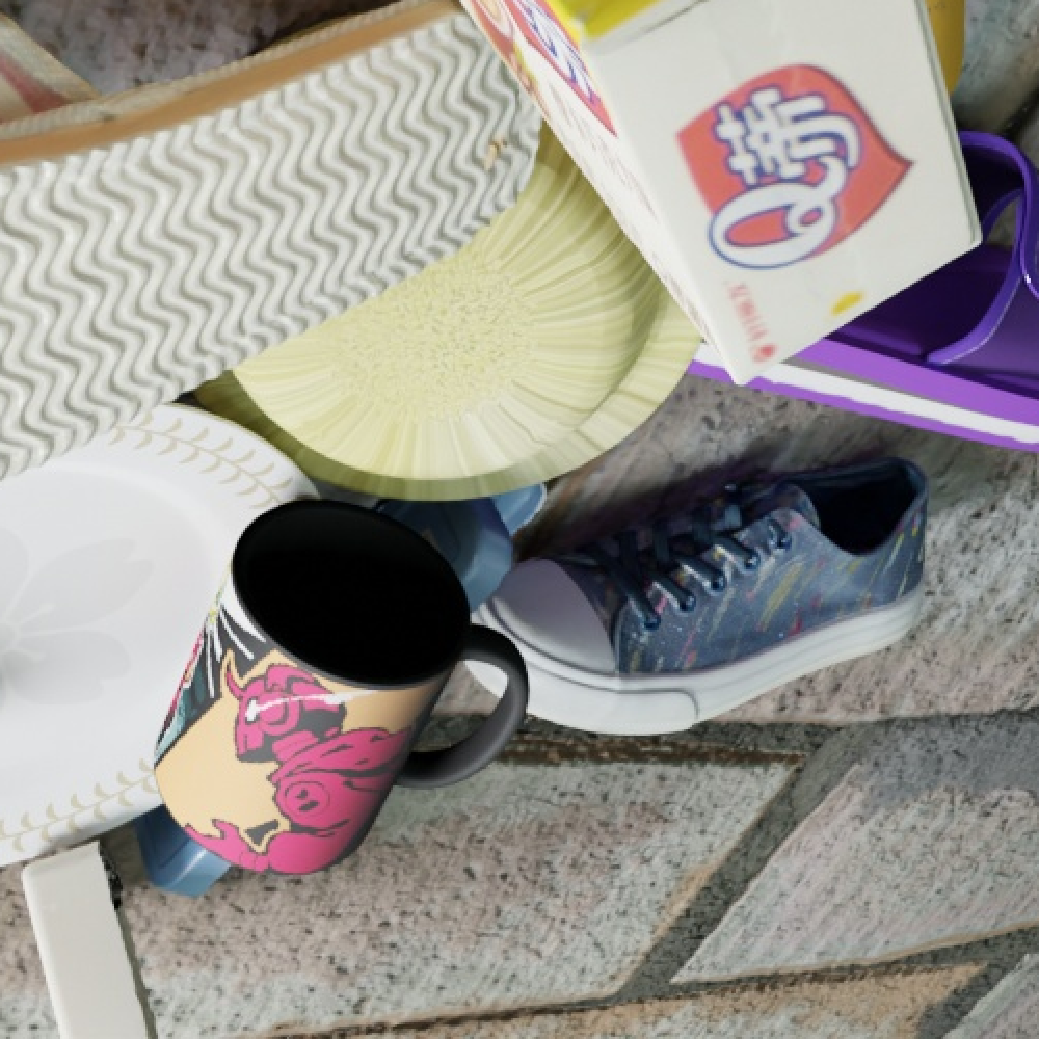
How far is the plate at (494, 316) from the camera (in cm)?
59.7
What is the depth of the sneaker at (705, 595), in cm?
79.8
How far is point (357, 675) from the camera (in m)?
0.719
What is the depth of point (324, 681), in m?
0.610
